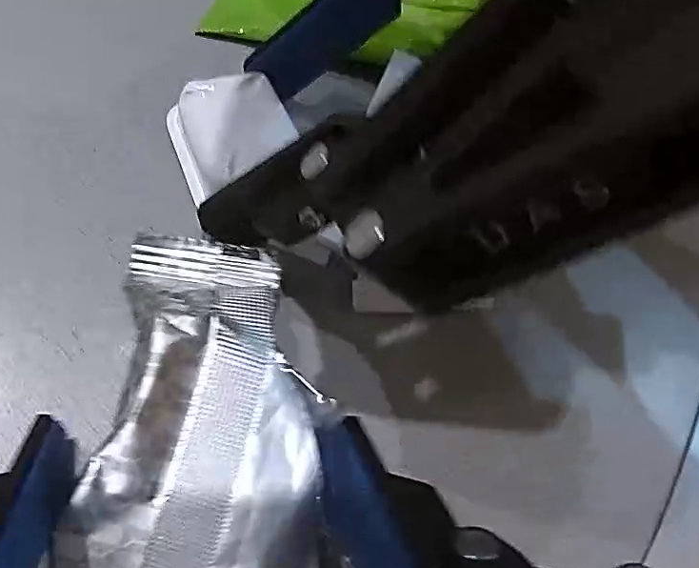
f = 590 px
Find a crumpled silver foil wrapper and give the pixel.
(x=191, y=530)
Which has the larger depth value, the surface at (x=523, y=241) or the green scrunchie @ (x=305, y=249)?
Not in the image
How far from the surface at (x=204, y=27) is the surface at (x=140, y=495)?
15 cm
